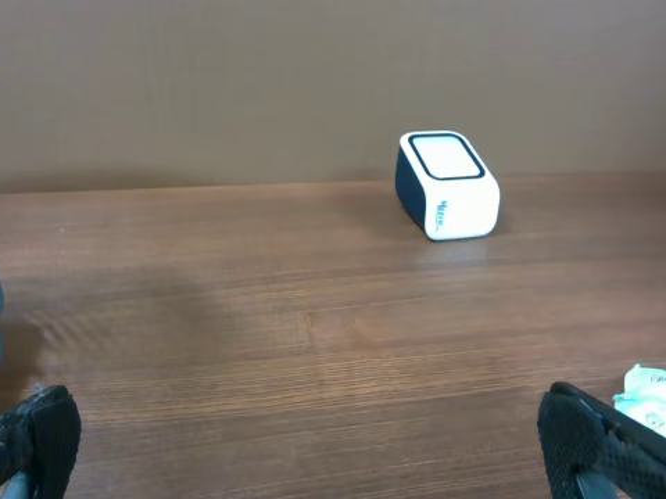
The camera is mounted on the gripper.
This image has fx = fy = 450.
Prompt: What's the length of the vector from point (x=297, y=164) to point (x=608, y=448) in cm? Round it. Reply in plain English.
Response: Going straight from point (x=297, y=164) to point (x=608, y=448) covers 57 centimetres.

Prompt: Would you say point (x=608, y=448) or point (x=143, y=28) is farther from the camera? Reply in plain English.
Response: Comparing point (x=143, y=28) and point (x=608, y=448), the more distant object is point (x=143, y=28).

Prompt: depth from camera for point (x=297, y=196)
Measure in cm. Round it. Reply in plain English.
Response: Point (x=297, y=196) is at a depth of 59 centimetres.

